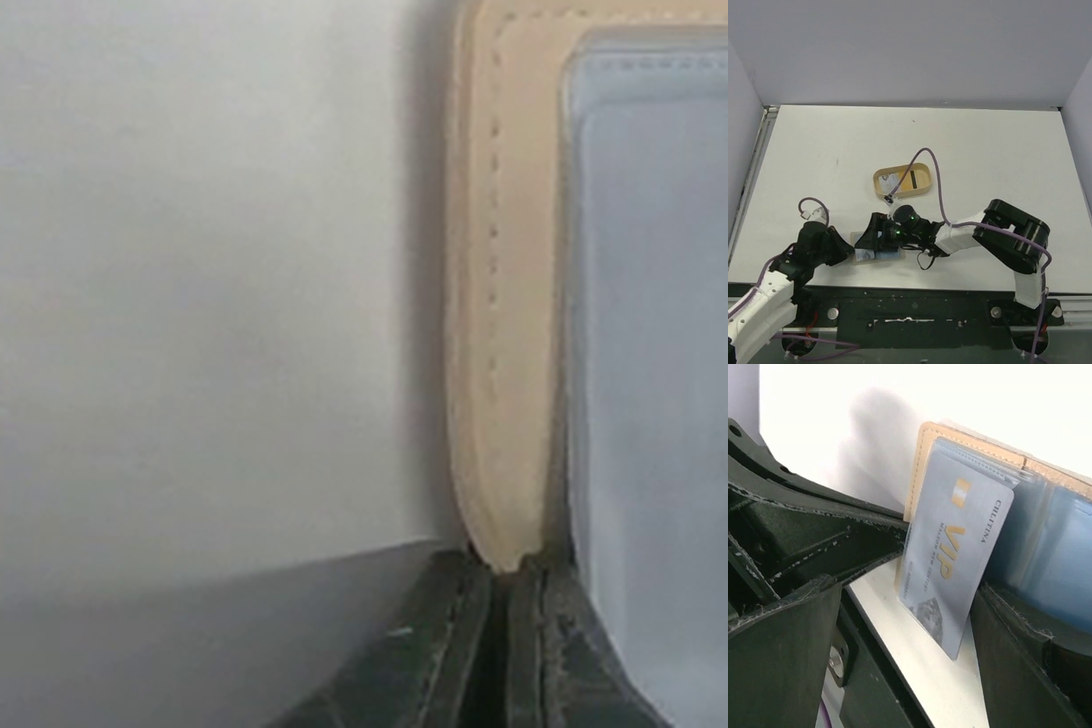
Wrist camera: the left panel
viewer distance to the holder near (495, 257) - 5.5 in.
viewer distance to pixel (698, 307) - 5.7 in.
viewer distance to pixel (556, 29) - 5.4 in.
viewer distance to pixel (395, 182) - 5.5 in.
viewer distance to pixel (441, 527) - 5.9 in.
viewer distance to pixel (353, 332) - 5.5 in.
